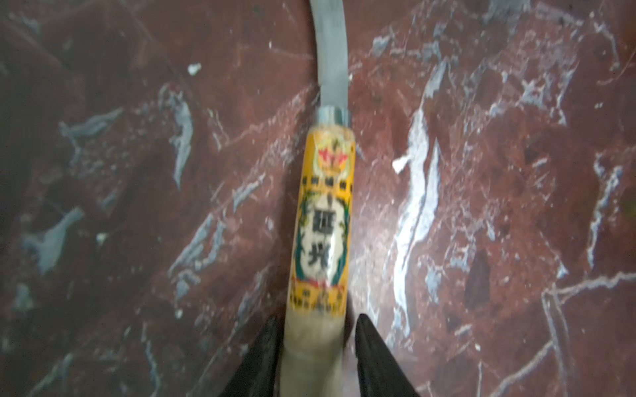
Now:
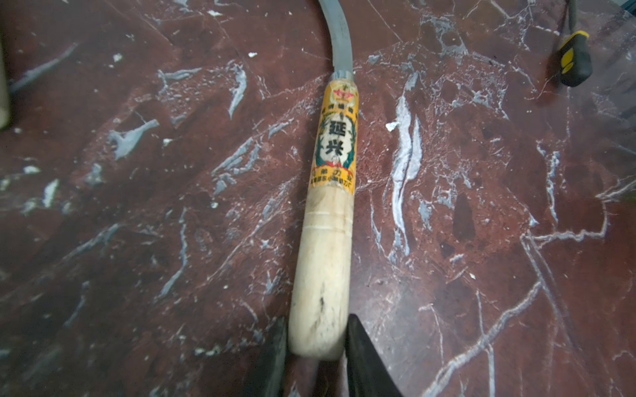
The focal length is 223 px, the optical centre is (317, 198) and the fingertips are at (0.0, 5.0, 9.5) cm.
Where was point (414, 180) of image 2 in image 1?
[424, 241]
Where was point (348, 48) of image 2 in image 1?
[341, 45]
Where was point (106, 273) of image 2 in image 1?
out of view
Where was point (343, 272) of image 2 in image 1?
out of view
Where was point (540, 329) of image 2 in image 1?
[539, 390]
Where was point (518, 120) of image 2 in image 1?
[578, 125]
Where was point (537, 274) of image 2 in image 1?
[551, 333]
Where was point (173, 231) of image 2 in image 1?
[137, 351]
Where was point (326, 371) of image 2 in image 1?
out of view
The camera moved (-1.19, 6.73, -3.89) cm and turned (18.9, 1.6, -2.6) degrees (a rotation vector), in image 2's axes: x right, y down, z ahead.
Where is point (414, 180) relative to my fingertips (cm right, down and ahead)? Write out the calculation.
Match in image 1: (424, 241)
Lens distortion: small
Corrected for the turn = (424, 241) rotated by (-18.9, -1.6, 2.6) degrees = (426, 330)
Parallax in y = 330 - 180 = 150 px
Pixels from centre = 330 - 198 = 132 px
Depth = (focal length * move down - pixels from centre * move ahead) / parallax = (223 * 6.73 - 132 * (-3.89)) / 150 = (1500.79 - (-513.48)) / 150 = 2014.27 / 150 = 13.4 cm
Right of the camera = (x - centre x) * depth / focal length = (414 - 317) * 13.4 / 223 = 5.8 cm
Down from the camera = (y - centre y) * depth / focal length = (180 - 198) * 13.4 / 223 = -1.1 cm
Offset = (right, down, depth) - fingertips = (5.8, -1.1, 13.4) - (0.0, 5.0, 9.5) = (5.8, -6.1, 3.9) cm
Between the fingers? no
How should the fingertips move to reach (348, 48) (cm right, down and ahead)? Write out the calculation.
Match in image 1: (341, 45)
Lens distortion: small
Corrected for the turn = (341, 45) rotated by (-18.9, -1.6, 2.6) degrees = (336, 137)
Parallax in y = 137 - 48 = 89 px
Pixels from centre = 137 - 198 = -61 px
Depth = (focal length * move down - pixels from centre * move ahead) / parallax = (223 * 6.73 - (-61) * (-3.89)) / 89 = (1500.79 - 237.29) / 89 = 1263.5 / 89 = 14.2 cm
Right of the camera: about 2.0 cm
Down from the camera: about -8.9 cm
Offset = (right, down, depth) - fingertips = (2.0, -8.9, 14.2) - (0.0, 5.0, 9.5) = (2.0, -13.9, 4.7) cm
Between the fingers? no
